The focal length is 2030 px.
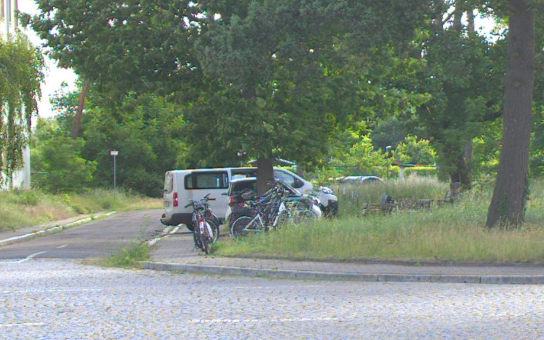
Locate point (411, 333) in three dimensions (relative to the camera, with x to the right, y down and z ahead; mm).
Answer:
(1295, 1514, 18852)

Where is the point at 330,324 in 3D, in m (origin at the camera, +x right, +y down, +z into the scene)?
(0.58, 1.54, 20.24)

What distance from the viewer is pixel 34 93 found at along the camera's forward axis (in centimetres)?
6038

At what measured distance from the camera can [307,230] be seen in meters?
37.7

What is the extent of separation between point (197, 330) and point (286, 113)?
30902 millimetres

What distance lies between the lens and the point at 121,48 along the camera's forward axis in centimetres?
4979

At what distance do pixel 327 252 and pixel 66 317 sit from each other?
13.2 meters

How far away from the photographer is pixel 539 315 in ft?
67.9

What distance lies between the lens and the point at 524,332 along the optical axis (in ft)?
61.6

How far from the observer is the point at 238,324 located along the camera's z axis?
20461 millimetres

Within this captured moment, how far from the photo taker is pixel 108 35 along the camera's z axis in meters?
52.6

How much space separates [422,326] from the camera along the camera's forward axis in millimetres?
19575

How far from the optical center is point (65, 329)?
19.8m

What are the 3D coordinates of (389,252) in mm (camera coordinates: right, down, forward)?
(1936, 1342, 33221)
